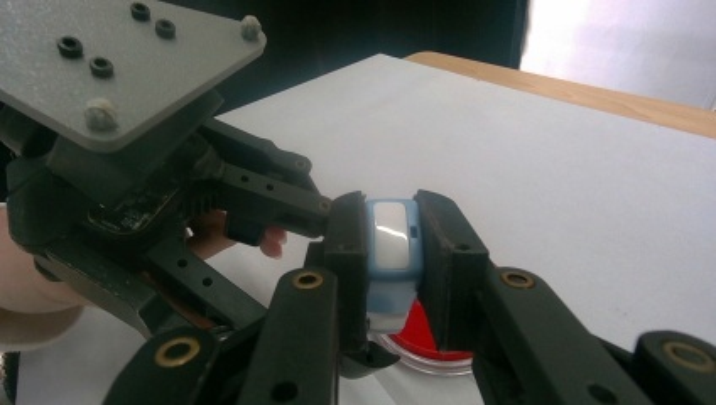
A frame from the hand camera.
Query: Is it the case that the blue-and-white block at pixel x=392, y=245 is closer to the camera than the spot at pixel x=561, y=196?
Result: yes
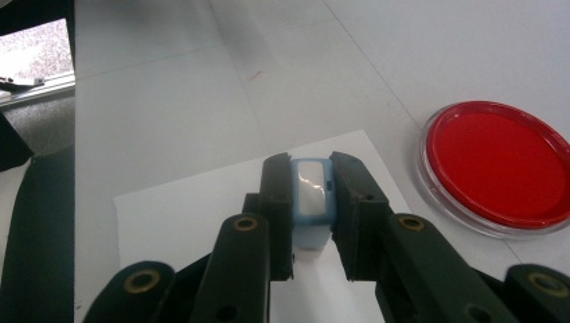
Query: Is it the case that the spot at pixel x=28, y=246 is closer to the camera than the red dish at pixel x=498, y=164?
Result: no
